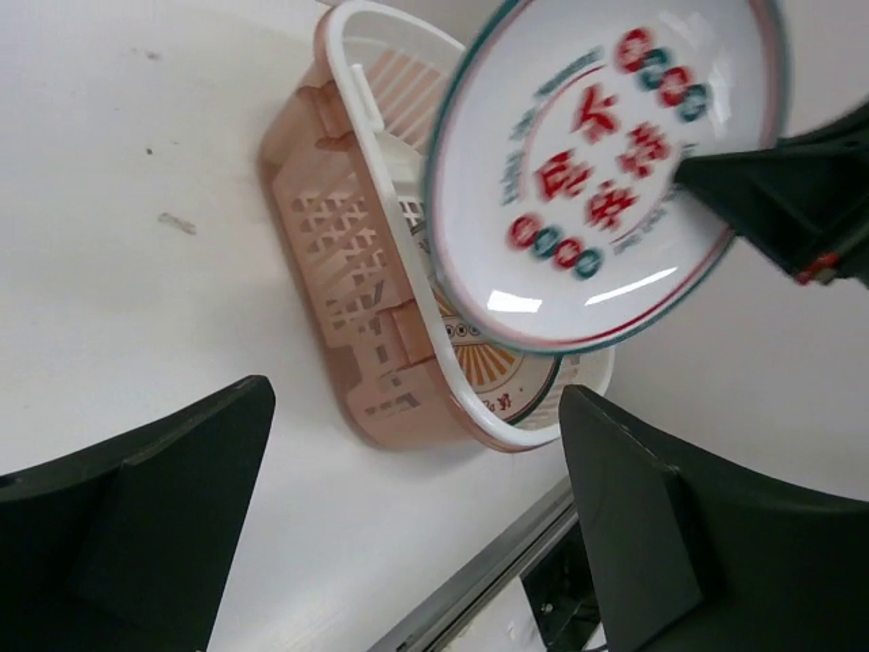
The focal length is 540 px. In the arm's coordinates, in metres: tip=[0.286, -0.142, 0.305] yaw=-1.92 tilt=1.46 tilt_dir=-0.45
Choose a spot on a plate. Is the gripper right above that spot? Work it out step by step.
Plate: pixel (568, 243)
Spot straight below the gripper: (97, 527)
Error right in the image ≈ 0.109 m
Error up in the image ≈ 0.121 m
Image right, in the arm's axes = (cos(yaw), sin(yaw)) = (cos(-1.92), sin(-1.92)) = (-0.342, -0.940)
Image up, in the arm's axes = (-sin(yaw), cos(yaw)) = (0.940, -0.342)
Move = error right × image right + error up × image up = 0.109 × (-0.342, -0.940) + 0.121 × (0.940, -0.342) = (0.076, -0.144) m
Target = tip + move = (0.286, -0.142) + (0.076, -0.144) = (0.362, -0.286) m
Length of the move = √(0.076² + (-0.144)²) = 0.163 m
Lined up (within 0.02 m)? 0.163 ≥ 0.02, so no
